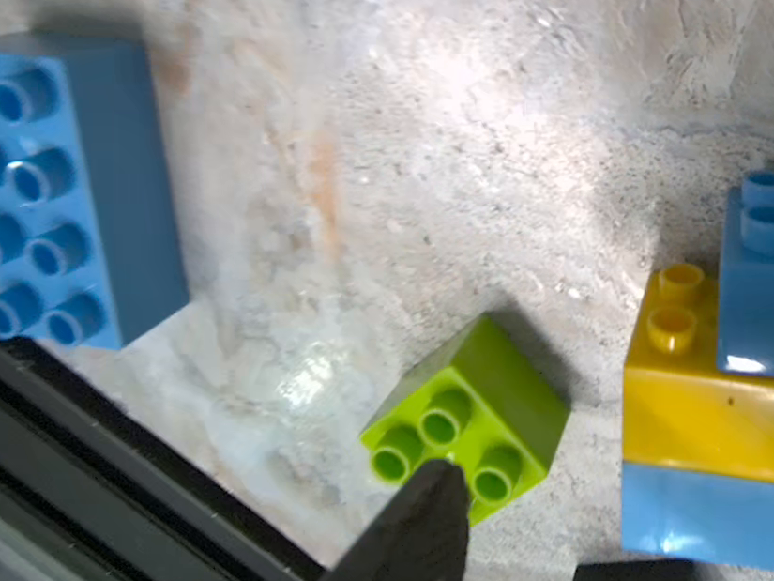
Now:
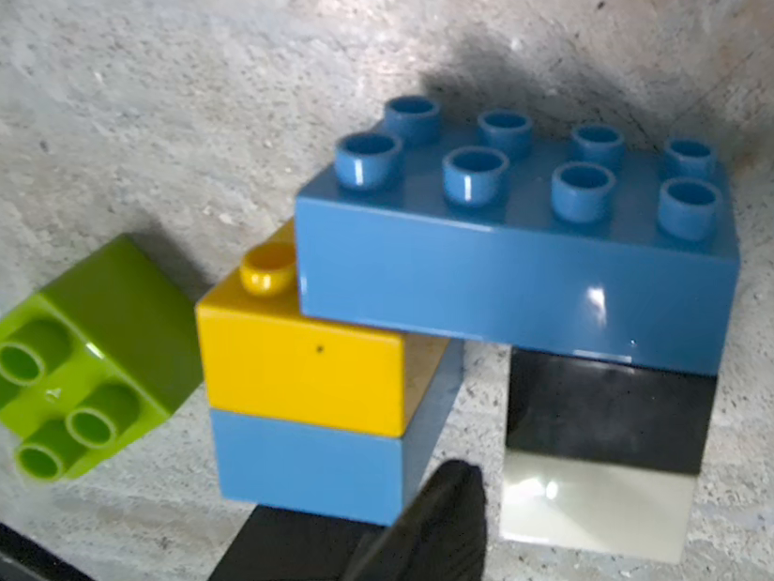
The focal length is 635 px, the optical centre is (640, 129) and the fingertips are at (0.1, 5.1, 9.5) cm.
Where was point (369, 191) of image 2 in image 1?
out of view
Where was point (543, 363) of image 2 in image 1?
out of view
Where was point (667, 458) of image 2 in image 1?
out of view
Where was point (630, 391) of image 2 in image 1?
out of view
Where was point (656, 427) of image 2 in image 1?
out of view
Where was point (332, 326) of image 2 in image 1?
[741, 379]
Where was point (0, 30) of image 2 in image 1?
[404, 146]
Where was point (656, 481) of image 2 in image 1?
out of view
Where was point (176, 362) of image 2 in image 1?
[538, 426]
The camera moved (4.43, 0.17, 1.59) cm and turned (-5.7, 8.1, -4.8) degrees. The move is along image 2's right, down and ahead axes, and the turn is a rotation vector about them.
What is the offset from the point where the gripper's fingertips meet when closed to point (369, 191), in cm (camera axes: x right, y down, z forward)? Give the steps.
In image 1: out of view, so can't triangulate
Depth by eye ≈ 9.6 cm
Right of the camera = (x - centre x) · depth / focal length = (369 - 640) · 9.6 / 635 = -4.1 cm
Down from the camera = (y - centre y) · depth / focal length = (191 - 129) · 9.6 / 635 = 0.9 cm
From the fingertips = (right, down, depth) - fingertips = (-4.1, 0.9, 9.6) - (0.1, 5.1, 9.5) = (-4.2, -4.2, 0.1) cm
Between the fingers? no
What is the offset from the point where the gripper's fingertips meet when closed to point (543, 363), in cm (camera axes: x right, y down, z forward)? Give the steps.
In image 1: out of view, so can't triangulate
Depth by eye ≈ 10.0 cm
Right of the camera ≈ -1.5 cm
Down from the camera ≈ 3.5 cm
From the fingertips = (right, down, depth) - fingertips = (-1.5, 3.5, 10.0) - (0.1, 5.1, 9.5) = (-1.6, -1.6, 0.5) cm
Between the fingers? maybe
